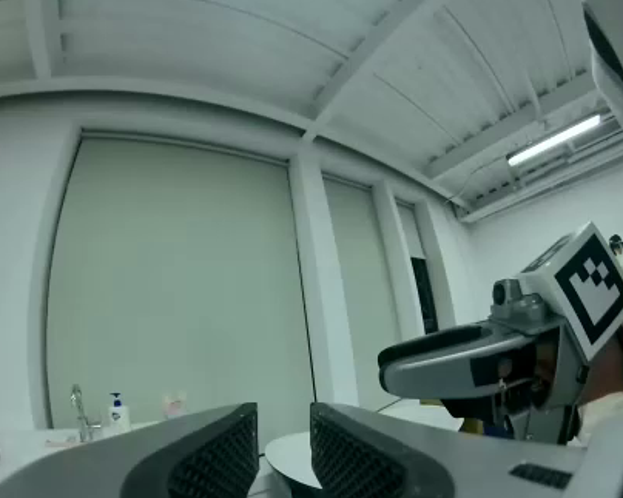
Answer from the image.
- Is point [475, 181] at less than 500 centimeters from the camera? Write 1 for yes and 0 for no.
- 1
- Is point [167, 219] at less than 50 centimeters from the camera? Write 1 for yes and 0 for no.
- 0
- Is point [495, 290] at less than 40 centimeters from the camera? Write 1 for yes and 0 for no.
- 1
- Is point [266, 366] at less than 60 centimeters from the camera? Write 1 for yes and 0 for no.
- 0
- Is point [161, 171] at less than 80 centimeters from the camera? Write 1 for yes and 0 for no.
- 0
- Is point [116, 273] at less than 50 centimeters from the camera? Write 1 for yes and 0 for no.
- 0
